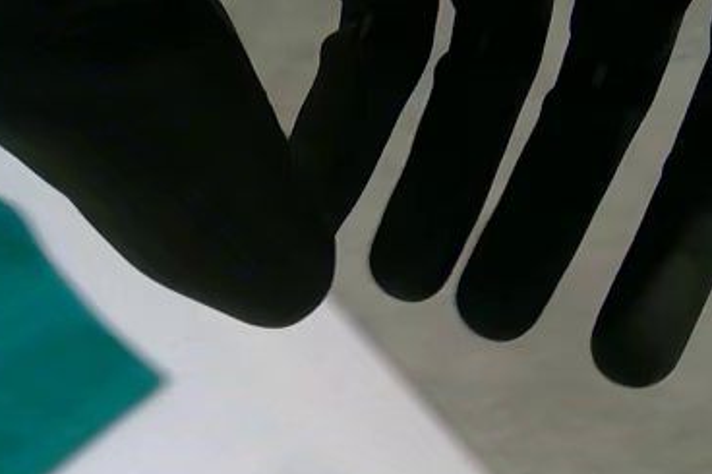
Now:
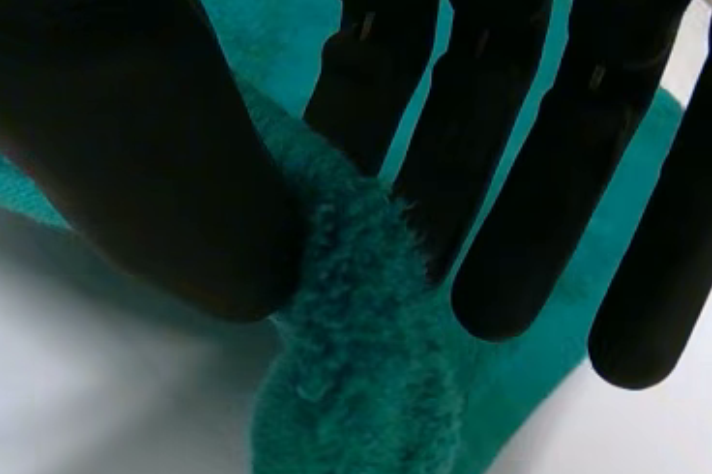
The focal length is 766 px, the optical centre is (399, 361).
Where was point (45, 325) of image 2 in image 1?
out of view
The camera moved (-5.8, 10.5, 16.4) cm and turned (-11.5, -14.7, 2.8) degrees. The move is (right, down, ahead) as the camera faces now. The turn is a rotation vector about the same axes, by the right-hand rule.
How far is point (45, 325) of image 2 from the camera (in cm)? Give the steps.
Same point in image 1: out of view, so can't triangulate
Estimated depth ≈ 17.4 cm
